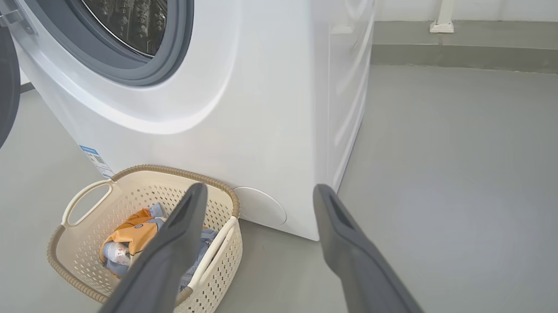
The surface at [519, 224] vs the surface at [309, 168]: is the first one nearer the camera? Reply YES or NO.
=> NO
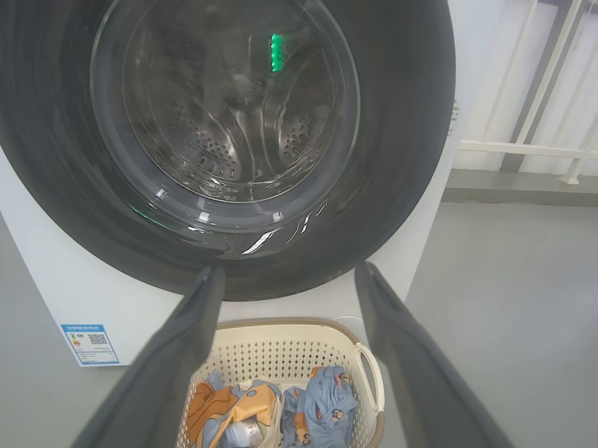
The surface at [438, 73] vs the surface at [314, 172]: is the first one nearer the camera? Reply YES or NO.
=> YES
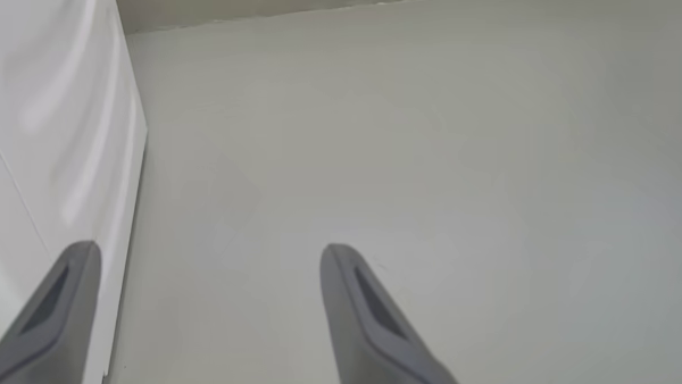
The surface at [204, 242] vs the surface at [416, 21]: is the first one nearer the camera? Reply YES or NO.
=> YES
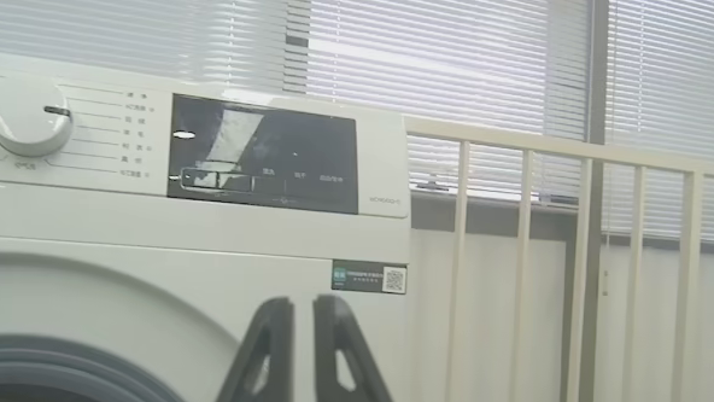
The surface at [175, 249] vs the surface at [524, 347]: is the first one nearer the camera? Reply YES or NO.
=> YES
